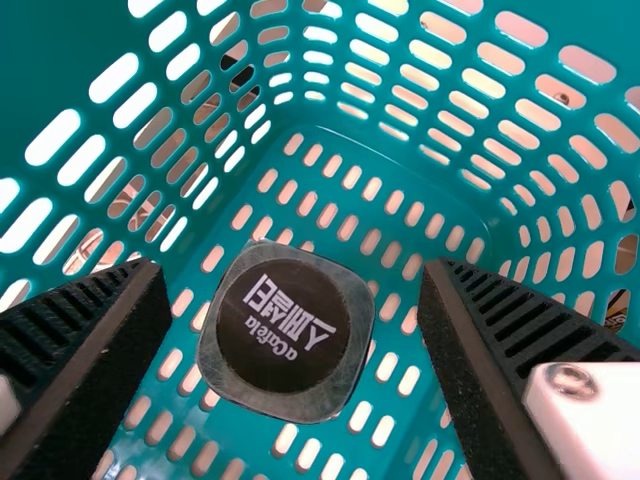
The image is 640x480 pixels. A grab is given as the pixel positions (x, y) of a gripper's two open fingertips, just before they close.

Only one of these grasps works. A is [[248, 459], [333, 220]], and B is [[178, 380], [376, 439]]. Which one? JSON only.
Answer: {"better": "A", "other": "slips"}

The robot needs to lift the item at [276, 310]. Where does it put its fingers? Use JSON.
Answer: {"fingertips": [[189, 290], [374, 357]]}

